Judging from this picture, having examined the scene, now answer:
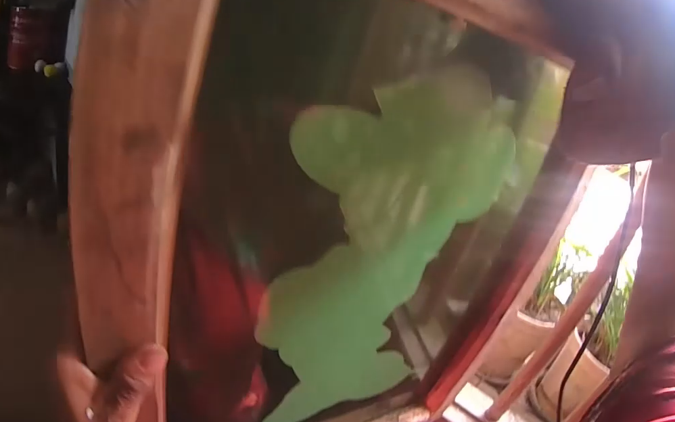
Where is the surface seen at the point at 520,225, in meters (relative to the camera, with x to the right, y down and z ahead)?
(0.198, 0.020, 0.423)

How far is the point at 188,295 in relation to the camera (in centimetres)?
40.4

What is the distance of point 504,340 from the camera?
2.304 feet

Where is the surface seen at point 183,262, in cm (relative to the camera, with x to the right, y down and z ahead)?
(-15.7, 5.5, 40.5)

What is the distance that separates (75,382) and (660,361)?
0.347m

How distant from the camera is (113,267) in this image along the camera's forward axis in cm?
16.7

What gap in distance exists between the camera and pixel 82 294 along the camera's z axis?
0.542 ft

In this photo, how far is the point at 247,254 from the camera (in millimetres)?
474

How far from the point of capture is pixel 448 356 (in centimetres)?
50.8

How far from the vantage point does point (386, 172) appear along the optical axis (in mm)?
256

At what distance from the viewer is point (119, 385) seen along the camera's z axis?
19.3 centimetres

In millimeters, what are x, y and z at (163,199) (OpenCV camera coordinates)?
(-73, -3, 164)

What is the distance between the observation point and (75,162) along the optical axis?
13.4 cm
